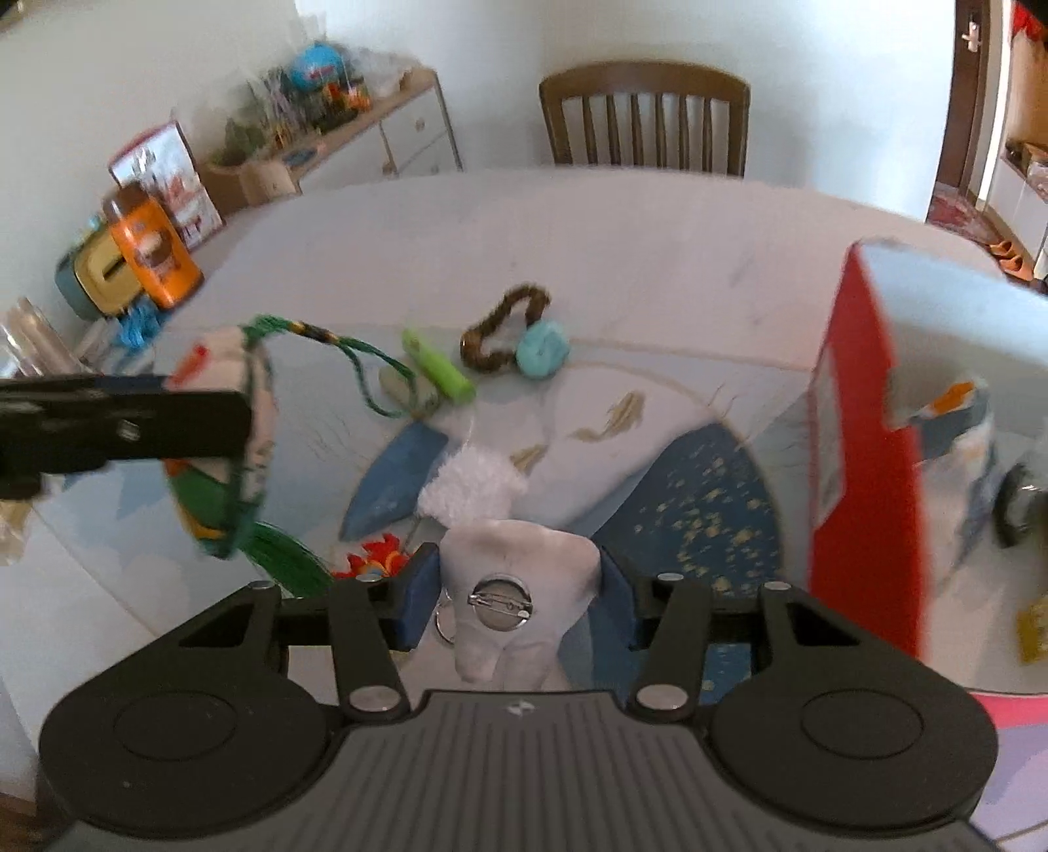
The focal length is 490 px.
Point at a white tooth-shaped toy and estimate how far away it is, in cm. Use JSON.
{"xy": [518, 580], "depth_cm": 12.2}
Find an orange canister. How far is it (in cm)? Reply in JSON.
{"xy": [143, 232], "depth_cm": 43.7}
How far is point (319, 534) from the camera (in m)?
0.274
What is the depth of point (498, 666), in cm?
13.3
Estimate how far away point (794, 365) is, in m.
0.283
